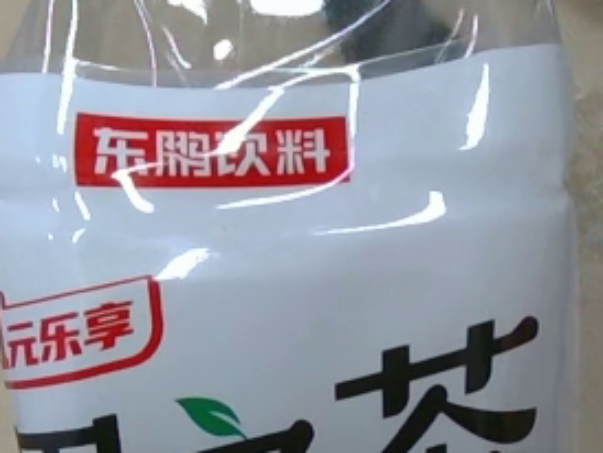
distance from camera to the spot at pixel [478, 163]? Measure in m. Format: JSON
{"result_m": 0.08}
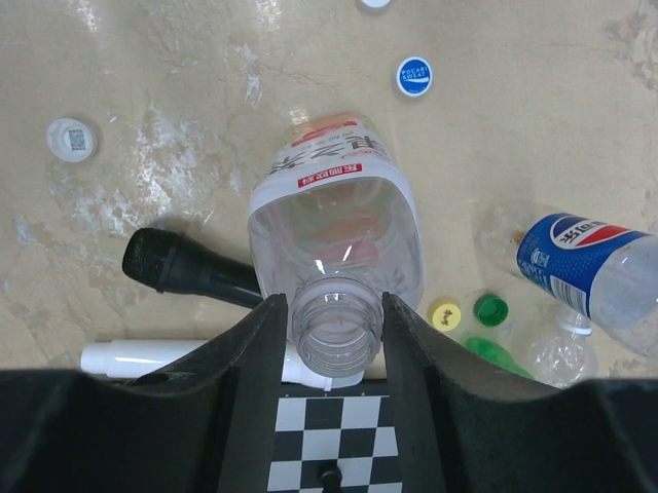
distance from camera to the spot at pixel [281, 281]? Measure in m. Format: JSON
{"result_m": 0.17}
